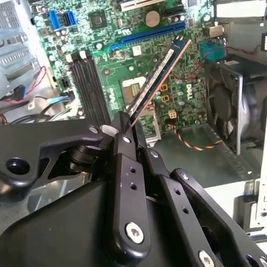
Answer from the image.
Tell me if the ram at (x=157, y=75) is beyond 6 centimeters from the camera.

yes

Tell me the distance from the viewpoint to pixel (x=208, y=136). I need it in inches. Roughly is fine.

15 inches

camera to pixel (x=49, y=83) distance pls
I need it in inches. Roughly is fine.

14 inches

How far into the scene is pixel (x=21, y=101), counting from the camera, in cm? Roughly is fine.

36 centimeters

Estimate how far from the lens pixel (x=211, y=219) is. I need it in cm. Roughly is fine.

10 centimeters

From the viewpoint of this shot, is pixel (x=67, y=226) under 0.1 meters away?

yes

